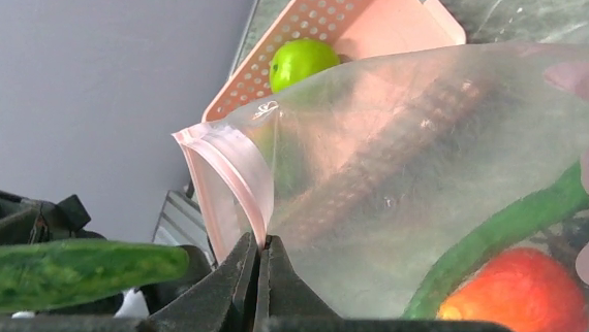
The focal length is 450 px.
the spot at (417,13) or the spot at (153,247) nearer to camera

spot at (153,247)

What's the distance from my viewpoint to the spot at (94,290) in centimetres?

18.5

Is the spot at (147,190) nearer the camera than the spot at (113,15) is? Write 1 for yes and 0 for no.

0

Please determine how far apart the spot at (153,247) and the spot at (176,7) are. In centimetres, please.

56.8

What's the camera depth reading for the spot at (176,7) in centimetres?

68.3

